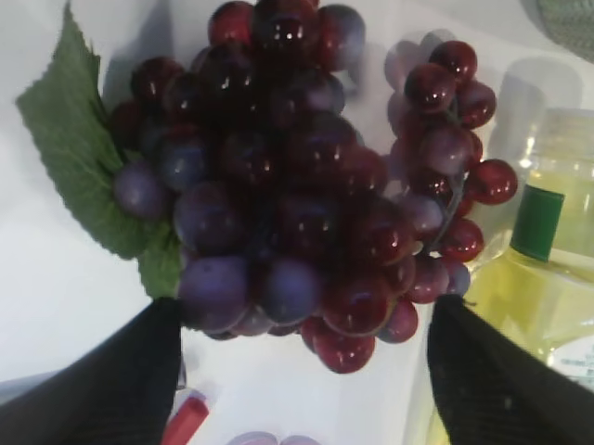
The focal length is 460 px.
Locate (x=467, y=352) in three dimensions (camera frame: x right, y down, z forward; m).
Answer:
(0.035, 0.030, 0.096)

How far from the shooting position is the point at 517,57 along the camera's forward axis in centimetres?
19.8

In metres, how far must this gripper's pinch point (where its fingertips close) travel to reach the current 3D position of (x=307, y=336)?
0.03

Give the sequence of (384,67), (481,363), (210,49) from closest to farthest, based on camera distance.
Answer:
(481,363)
(210,49)
(384,67)

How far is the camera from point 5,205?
174mm

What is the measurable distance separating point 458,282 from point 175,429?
0.445ft

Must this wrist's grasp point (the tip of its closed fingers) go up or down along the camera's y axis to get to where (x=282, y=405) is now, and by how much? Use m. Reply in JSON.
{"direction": "down", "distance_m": 0.063}

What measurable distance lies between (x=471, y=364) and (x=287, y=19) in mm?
92

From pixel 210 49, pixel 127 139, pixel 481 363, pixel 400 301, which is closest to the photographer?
pixel 481 363

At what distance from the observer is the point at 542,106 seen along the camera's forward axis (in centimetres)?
20.5

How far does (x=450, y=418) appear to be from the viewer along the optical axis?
0.348 feet

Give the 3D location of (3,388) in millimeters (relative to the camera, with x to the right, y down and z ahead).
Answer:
(-121, 75, 189)

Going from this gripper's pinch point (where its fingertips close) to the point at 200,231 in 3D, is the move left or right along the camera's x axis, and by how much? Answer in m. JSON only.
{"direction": "left", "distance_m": 0.026}

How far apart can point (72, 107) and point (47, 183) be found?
6.6 centimetres

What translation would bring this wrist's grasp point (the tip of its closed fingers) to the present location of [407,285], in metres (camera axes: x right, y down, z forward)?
(0.029, -0.010, 0.008)

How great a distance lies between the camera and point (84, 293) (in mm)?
188

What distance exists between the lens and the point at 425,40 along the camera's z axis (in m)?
0.19

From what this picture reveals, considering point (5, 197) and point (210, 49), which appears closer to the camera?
point (210, 49)

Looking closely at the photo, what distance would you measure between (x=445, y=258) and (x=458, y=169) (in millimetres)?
35

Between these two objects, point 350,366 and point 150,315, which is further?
point 350,366

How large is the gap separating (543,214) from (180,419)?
0.17 m

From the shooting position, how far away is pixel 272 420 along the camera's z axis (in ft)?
0.72

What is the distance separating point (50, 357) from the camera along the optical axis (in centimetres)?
19.1

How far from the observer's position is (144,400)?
0.10 metres

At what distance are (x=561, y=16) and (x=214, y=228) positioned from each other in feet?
0.52

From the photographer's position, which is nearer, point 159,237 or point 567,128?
point 159,237

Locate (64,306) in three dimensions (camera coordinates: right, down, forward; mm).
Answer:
(-95, 40, 187)
